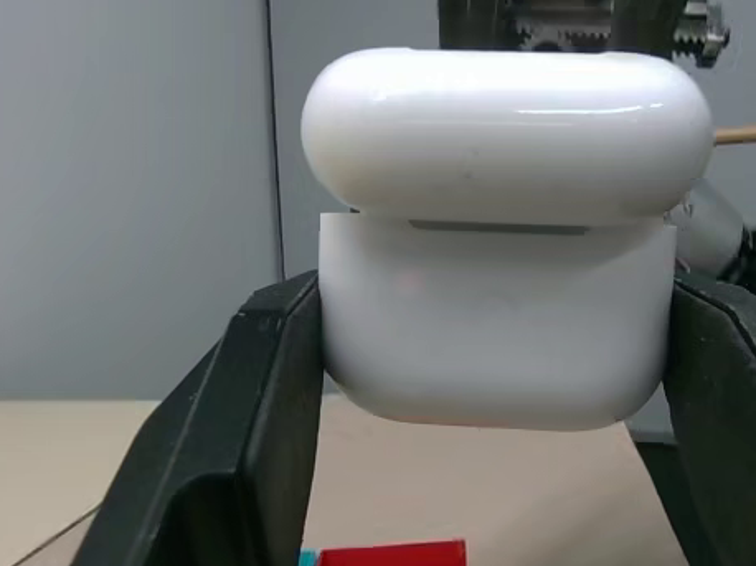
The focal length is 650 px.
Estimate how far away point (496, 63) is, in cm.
7.5
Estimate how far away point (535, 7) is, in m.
0.154
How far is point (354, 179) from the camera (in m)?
0.079
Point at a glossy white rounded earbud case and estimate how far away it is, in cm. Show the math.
Pixel: (497, 278)
Endpoints: (502, 427), (508, 54)
Size in pixels = sqrt((508 - 502)^2 + (427 - 54)^2) = 373 px
Real size ≈ 5.0 cm
Distance = focal length * real size / size in pixels = 650 * 5.0 / 373 = 8.7 cm
